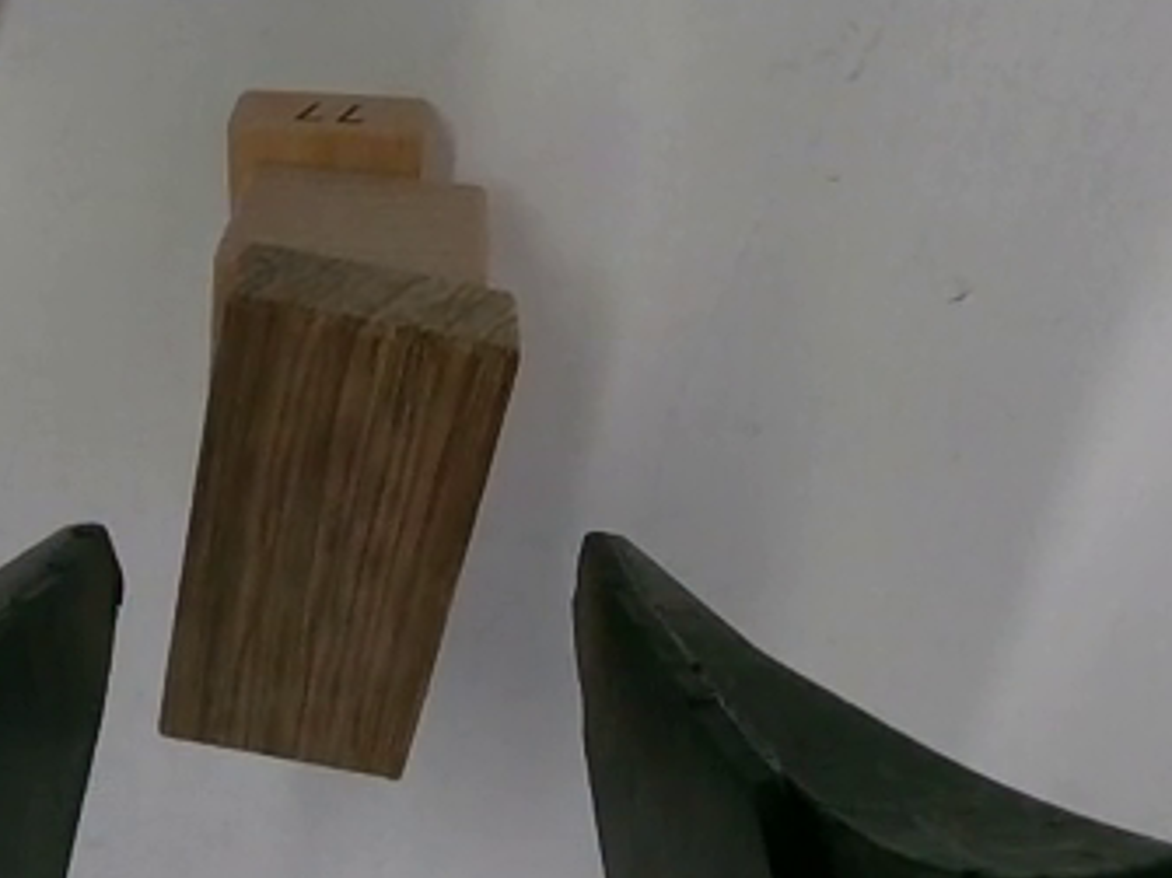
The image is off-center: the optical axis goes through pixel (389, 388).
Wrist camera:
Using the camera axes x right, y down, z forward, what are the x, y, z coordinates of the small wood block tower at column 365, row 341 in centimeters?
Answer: (-0.2, -0.5, 13.4)
